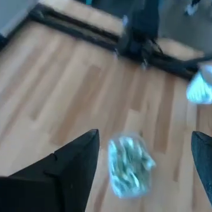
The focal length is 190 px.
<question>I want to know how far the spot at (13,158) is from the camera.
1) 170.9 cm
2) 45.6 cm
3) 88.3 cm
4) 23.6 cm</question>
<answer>2</answer>
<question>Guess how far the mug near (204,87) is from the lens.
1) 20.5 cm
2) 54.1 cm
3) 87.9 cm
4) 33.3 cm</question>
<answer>2</answer>
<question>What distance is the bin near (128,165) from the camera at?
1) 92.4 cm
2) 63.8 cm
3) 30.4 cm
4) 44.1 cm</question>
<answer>4</answer>
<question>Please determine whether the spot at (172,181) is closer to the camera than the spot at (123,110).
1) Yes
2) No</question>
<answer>1</answer>
